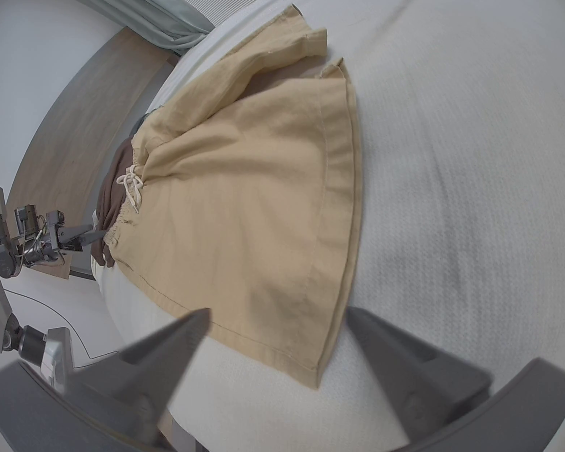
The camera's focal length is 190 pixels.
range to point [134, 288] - 9.3 inches
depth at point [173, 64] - 34.3 inches
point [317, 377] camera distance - 3.2 inches
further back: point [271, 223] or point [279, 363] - point [271, 223]
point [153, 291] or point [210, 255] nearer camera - point [210, 255]
